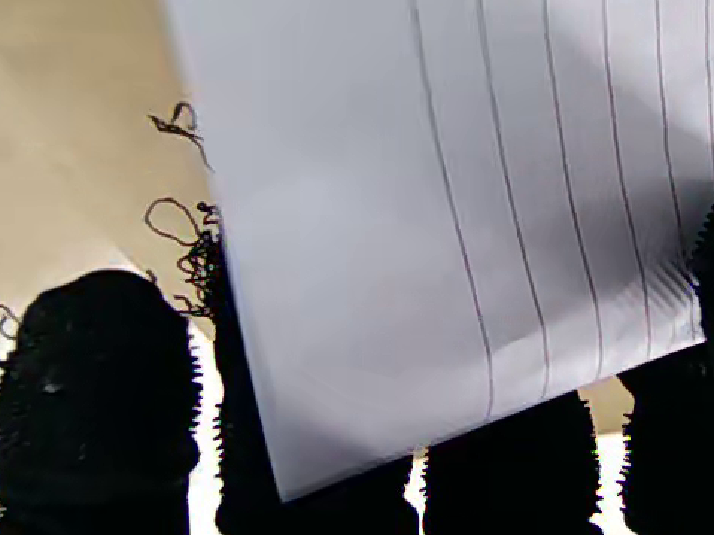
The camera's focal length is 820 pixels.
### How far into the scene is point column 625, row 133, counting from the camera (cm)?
9.6cm

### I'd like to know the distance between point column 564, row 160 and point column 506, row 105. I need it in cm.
1.0cm

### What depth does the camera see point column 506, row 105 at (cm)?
9.4cm

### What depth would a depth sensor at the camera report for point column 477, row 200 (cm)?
9.3cm

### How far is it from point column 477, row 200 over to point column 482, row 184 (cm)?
0.2cm

